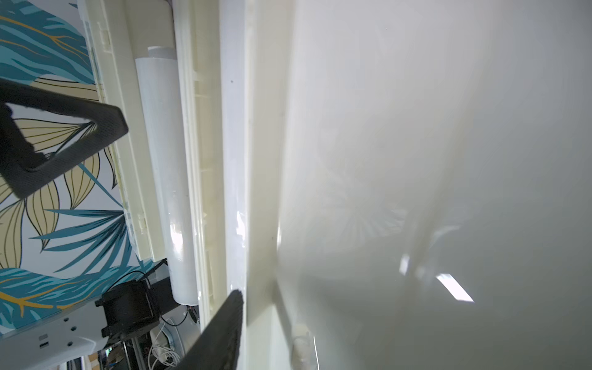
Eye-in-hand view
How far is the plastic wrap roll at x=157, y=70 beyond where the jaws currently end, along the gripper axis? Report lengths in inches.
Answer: 7.0 inches.
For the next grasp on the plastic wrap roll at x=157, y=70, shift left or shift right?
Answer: Left.
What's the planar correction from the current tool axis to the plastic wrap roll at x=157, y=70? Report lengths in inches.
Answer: 5.6 inches left, then 3.5 inches up.
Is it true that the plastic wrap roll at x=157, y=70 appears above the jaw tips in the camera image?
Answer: Yes.
